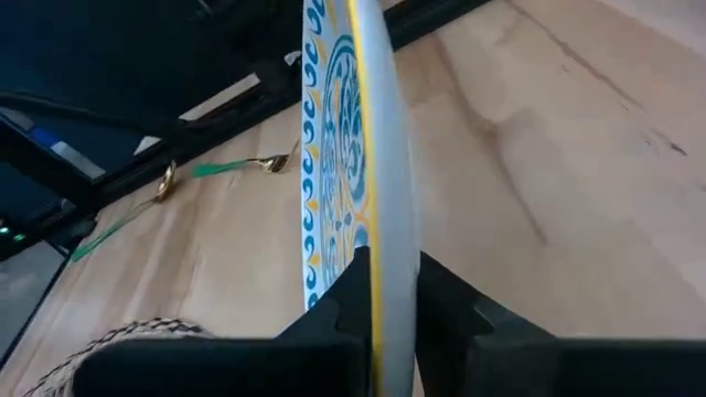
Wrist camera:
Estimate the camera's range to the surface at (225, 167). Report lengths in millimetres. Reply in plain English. The surface at (225, 167) sits 427 mm from the camera.
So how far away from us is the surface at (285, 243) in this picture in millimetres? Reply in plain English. Along the camera's viewing axis, the surface at (285, 243) is 290 mm out.
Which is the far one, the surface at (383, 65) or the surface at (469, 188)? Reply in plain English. Comparing how far the surface at (383, 65) and the surface at (469, 188) are from the camera, the farther is the surface at (469, 188).
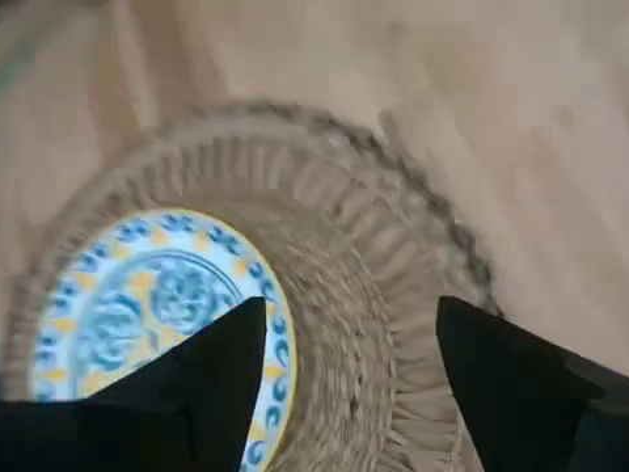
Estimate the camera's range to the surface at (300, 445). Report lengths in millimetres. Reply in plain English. The surface at (300, 445) sits 257 mm from the camera.
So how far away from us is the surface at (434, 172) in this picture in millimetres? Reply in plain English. Along the camera's viewing axis, the surface at (434, 172) is 275 mm out.
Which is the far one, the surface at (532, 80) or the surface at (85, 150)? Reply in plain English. Comparing how far the surface at (532, 80) and the surface at (85, 150) are from the camera, the farther is the surface at (85, 150).
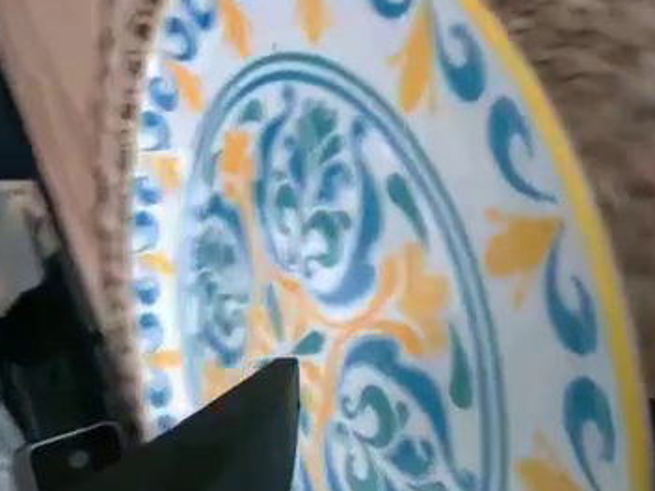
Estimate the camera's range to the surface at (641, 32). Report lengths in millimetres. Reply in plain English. The surface at (641, 32) sits 107 mm from the camera.
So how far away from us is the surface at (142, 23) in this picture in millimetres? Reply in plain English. Along the camera's viewing axis, the surface at (142, 23) is 237 mm out.
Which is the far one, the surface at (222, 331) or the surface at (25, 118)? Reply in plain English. Comparing how far the surface at (222, 331) and the surface at (25, 118) are from the camera, the farther is the surface at (25, 118).
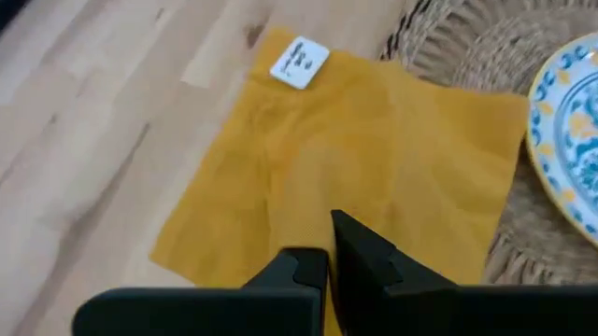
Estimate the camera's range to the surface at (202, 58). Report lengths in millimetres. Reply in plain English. The surface at (202, 58) sits 273 mm from the camera.
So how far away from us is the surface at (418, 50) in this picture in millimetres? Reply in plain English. Along the camera's viewing axis, the surface at (418, 50) is 271 mm out.
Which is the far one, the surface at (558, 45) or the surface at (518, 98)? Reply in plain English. Comparing how far the surface at (558, 45) and the surface at (518, 98) are from the camera, the farther is the surface at (558, 45).
